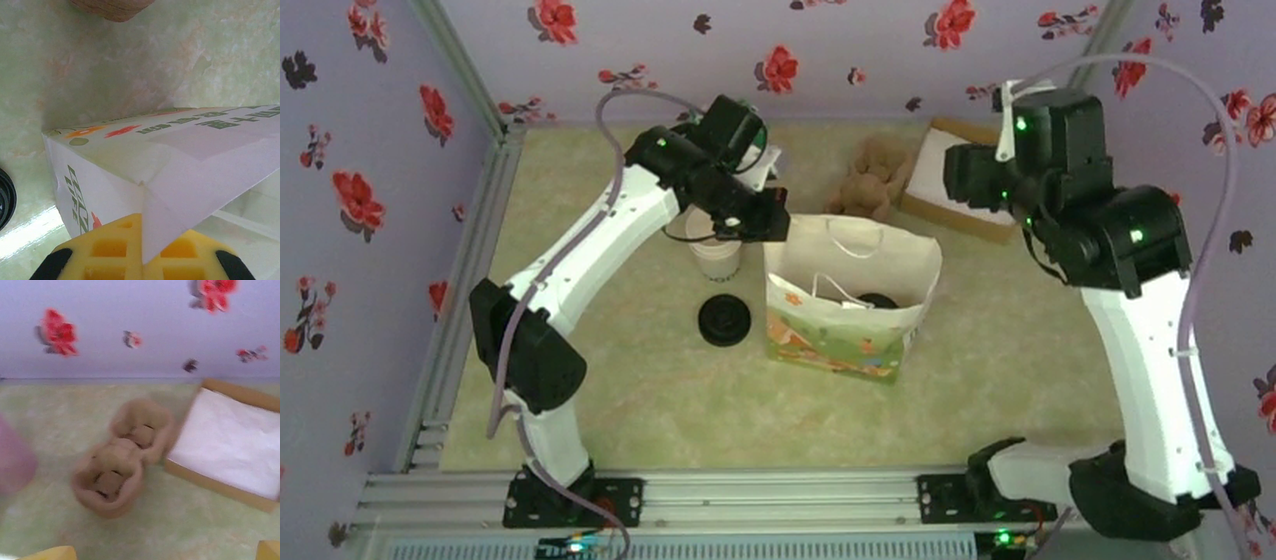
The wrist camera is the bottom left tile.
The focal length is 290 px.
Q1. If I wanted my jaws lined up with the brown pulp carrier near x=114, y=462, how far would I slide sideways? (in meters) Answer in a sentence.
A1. The side offset from the fingertips to the brown pulp carrier near x=114, y=462 works out to 0.083 m left.

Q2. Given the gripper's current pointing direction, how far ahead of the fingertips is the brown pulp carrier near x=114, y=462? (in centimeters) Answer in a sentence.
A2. In the pointing direction, the distance still to close between the jaws and the brown pulp carrier near x=114, y=462 is 36.9 cm.

